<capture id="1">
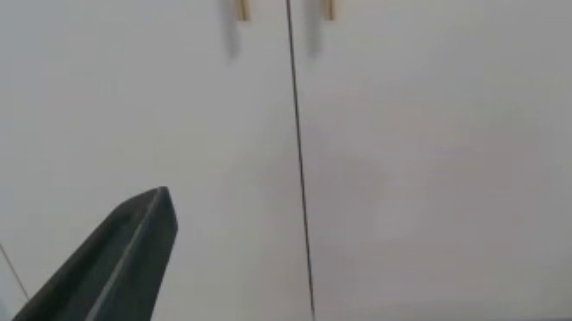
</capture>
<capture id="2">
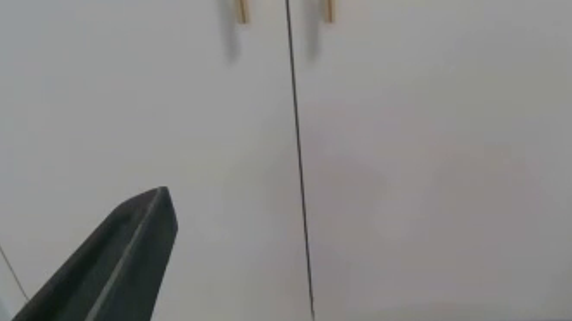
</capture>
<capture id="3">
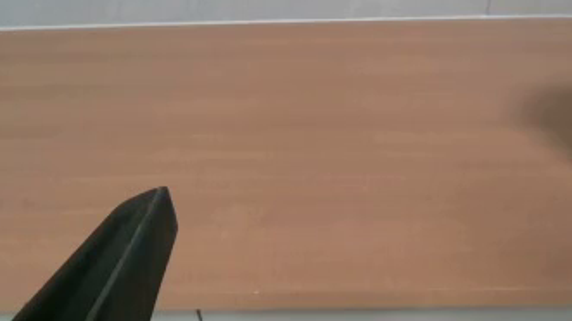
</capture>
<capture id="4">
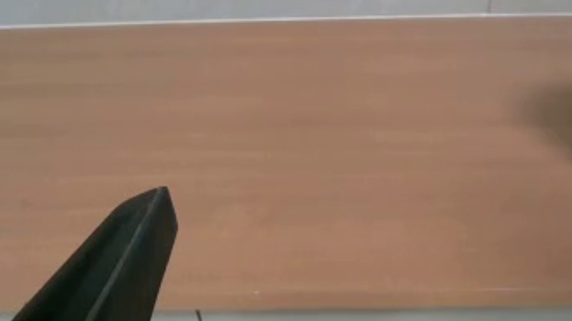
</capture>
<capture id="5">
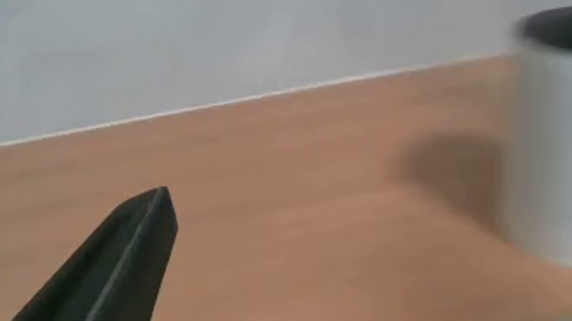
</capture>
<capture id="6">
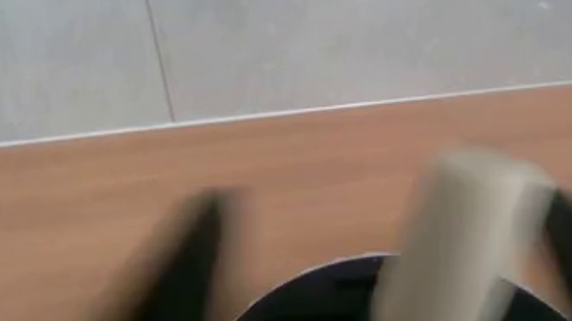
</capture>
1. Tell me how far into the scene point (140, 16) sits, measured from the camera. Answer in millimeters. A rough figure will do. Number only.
545
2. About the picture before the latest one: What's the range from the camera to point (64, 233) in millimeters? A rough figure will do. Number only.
625
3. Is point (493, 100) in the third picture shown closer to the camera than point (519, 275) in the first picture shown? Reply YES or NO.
YES
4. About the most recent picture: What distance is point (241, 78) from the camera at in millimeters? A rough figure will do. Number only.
596
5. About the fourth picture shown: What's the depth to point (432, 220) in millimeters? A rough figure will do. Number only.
418
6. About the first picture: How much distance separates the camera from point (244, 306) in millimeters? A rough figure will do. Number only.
763
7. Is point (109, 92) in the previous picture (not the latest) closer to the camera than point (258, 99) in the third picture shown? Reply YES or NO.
NO
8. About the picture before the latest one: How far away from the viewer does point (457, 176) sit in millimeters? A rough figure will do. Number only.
603
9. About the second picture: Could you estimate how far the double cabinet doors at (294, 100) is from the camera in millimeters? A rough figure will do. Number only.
586
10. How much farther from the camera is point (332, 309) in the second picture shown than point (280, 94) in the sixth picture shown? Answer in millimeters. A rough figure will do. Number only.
143
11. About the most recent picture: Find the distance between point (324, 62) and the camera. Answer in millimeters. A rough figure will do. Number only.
599
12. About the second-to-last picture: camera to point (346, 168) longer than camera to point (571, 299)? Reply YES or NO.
YES
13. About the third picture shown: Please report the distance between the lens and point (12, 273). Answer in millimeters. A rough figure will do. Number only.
409
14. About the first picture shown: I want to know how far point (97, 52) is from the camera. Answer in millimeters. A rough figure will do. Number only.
571
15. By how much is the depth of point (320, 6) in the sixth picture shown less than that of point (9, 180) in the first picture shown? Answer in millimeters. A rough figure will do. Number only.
103
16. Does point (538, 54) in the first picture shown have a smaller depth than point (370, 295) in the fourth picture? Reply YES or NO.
NO
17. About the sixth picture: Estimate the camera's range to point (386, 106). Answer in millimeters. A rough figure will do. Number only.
646
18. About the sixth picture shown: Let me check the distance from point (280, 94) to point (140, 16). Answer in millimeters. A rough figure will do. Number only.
155
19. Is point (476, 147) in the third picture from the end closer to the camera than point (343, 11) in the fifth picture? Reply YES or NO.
YES
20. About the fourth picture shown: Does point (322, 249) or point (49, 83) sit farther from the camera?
point (49, 83)
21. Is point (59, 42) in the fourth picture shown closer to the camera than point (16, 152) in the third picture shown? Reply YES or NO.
NO
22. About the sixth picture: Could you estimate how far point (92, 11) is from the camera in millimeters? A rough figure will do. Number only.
536
